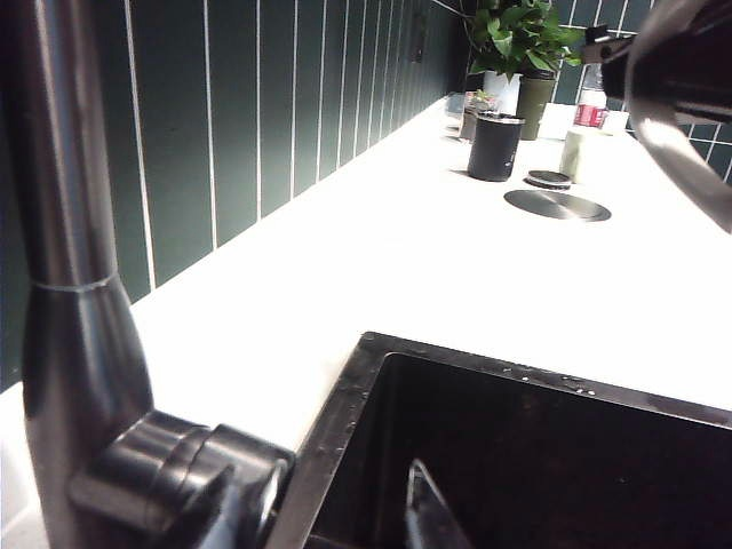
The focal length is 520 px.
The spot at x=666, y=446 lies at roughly 373 mm from the camera.
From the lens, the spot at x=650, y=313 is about 515 mm away.
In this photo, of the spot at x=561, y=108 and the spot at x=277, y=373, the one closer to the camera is the spot at x=277, y=373.
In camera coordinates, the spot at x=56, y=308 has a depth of 158 mm.
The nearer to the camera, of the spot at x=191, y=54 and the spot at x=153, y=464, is the spot at x=153, y=464.
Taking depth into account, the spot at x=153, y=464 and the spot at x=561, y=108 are 1820 mm apart.
